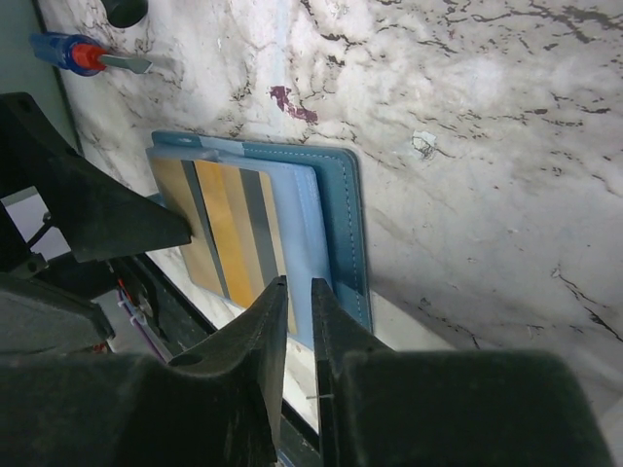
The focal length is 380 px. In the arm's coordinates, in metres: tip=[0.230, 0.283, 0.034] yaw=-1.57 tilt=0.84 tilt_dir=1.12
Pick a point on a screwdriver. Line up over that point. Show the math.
Screwdriver: pixel (79, 53)
Where the gripper would land: (322, 272)
Offset right in the image ≈ -0.183 m
Offset up in the image ≈ 0.074 m
Image right, in the arm's axes = (cos(yaw), sin(yaw)) = (cos(-1.57), sin(-1.57)) = (0.001, -1.000)
Image up, in the arm's axes = (-sin(yaw), cos(yaw)) = (1.000, 0.001)
Move = offset right × image right + offset up × image up = -0.183 × (0.001, -1.000) + 0.074 × (1.000, 0.001) = (0.074, 0.183) m
Goal = tip + move = (0.230, 0.283) + (0.074, 0.183) = (0.304, 0.466) m
Length of the move = √(0.074² + 0.183²) = 0.197 m
Lined up to begin with (within 0.02 m)? 0.197 ≥ 0.02, so no
